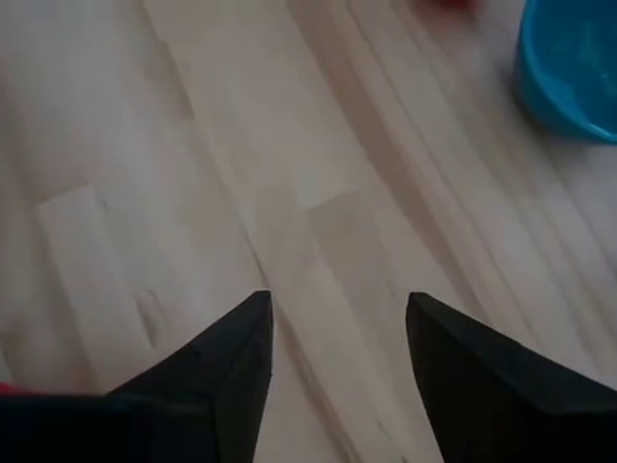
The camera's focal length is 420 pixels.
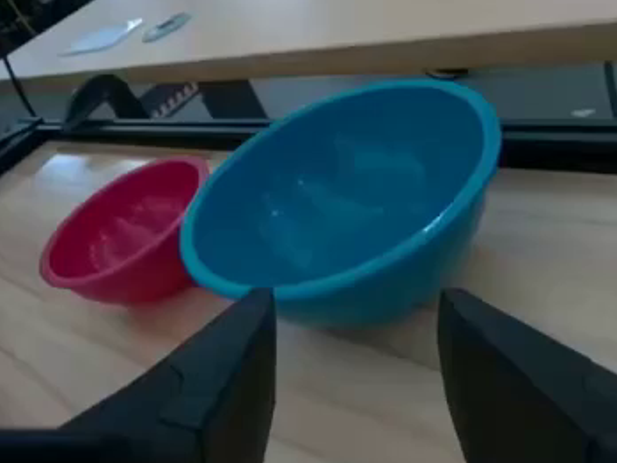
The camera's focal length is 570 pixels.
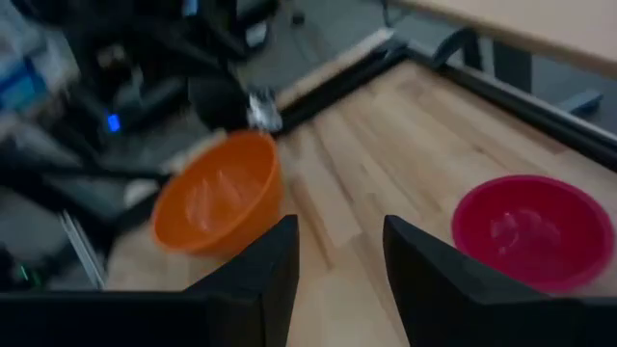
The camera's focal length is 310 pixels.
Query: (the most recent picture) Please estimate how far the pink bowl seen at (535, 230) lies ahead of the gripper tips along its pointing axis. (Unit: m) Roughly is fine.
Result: around 0.17 meters
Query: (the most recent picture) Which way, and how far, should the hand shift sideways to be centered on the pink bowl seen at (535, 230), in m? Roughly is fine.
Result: 0.21 meters right
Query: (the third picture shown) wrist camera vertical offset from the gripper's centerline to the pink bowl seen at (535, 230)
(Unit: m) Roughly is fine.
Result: 0.10 meters down
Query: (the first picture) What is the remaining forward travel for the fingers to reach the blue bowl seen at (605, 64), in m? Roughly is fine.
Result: around 0.28 meters
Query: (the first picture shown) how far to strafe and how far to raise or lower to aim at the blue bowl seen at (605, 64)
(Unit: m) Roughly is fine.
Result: 0.25 meters right / 0.07 meters up
